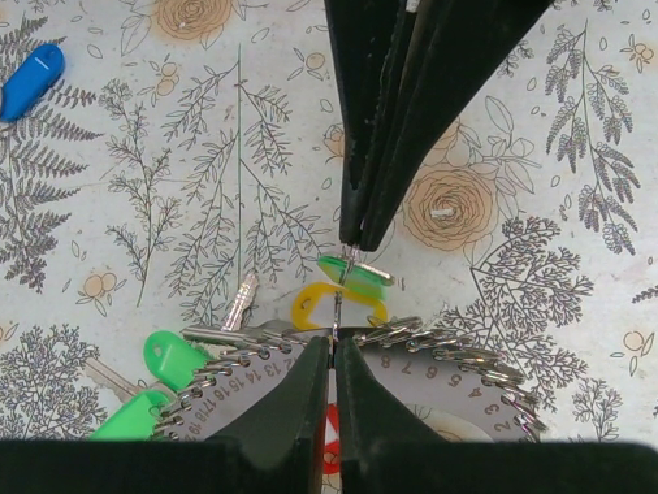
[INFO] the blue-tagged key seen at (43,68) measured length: 4.5 centimeters
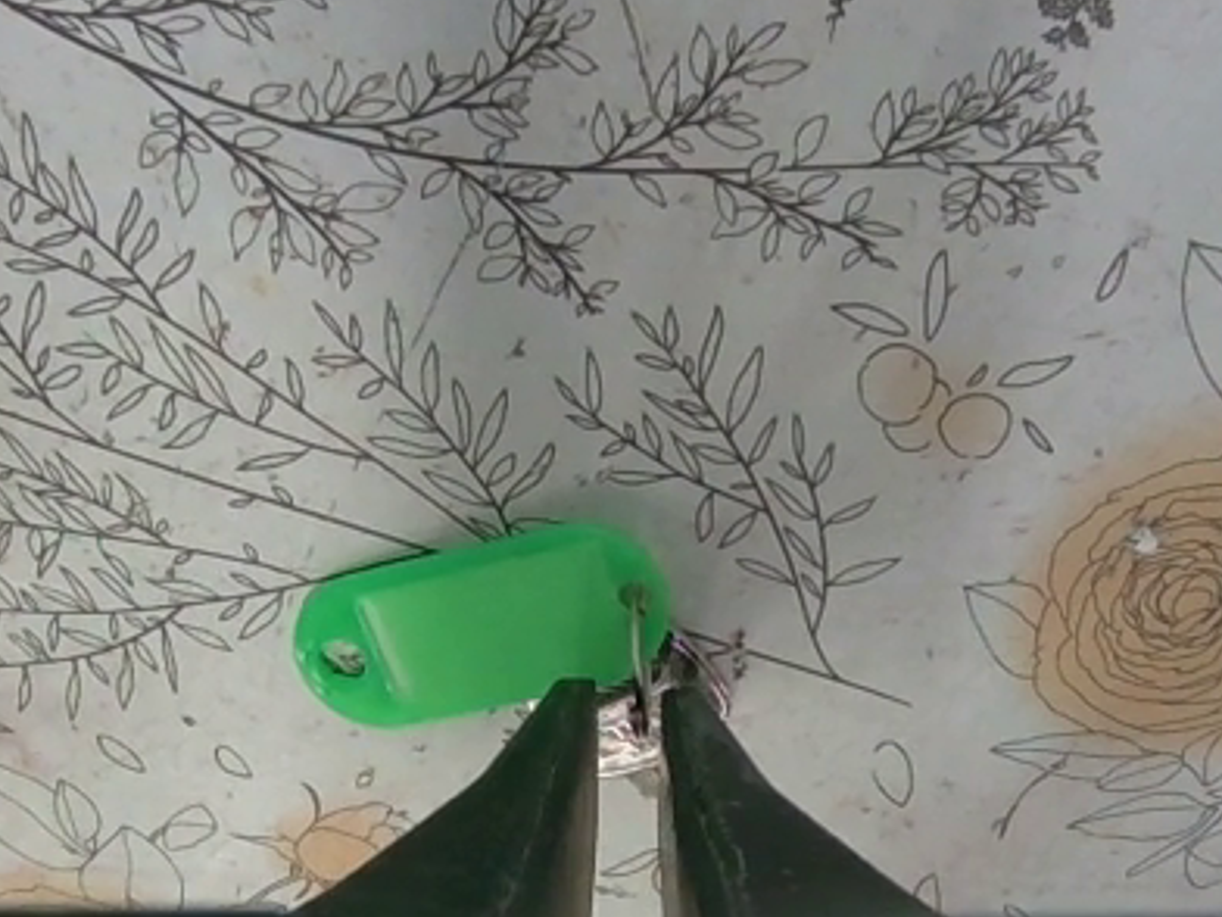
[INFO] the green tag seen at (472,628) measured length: 4.8 centimeters
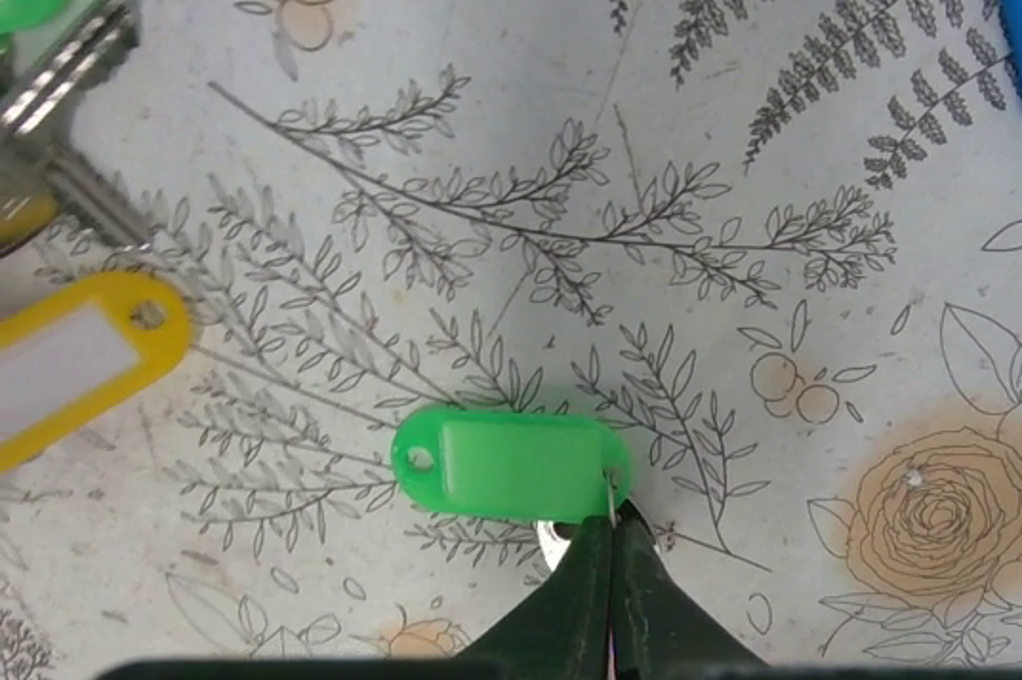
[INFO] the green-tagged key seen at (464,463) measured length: 4.8 centimeters
